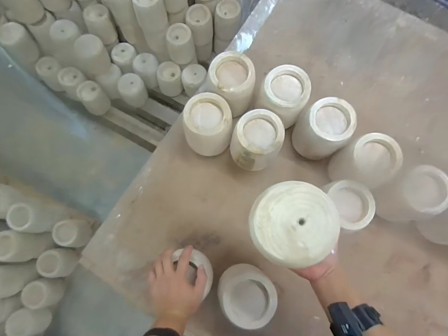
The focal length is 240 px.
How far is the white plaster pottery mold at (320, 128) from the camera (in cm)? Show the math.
Endpoints: (293, 128), (356, 128)
True size ≈ 17.7 cm
Size in the image = 356 - 293 = 63 px
Distance from the camera = focal length × true size / size in the image = 240 × 17.7 / 63 = 67.4 cm
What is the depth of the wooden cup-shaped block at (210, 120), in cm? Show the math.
Endpoints: (207, 92), (207, 156)
True size ≈ 18.0 cm
Size in the image = 156 - 92 = 64 px
Distance from the camera = focal length × true size / size in the image = 240 × 18.0 / 64 = 67.5 cm
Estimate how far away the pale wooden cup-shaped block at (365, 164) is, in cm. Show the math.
Endpoints: (329, 161), (403, 161)
True size ≈ 20.3 cm
Size in the image = 403 - 329 = 74 px
Distance from the camera = focal length × true size / size in the image = 240 × 20.3 / 74 = 65.8 cm
